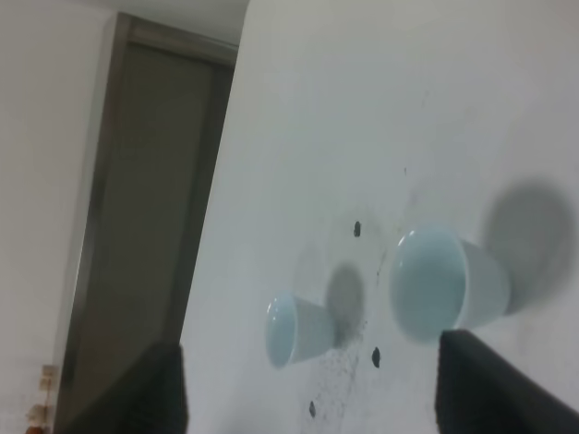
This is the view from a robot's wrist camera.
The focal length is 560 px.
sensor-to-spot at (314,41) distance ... 20 inches
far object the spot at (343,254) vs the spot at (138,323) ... the spot at (138,323)
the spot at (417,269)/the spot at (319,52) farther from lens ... the spot at (319,52)
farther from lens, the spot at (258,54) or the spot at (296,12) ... the spot at (258,54)
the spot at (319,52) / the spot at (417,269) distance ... 11 inches
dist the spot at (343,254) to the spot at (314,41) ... 8 inches
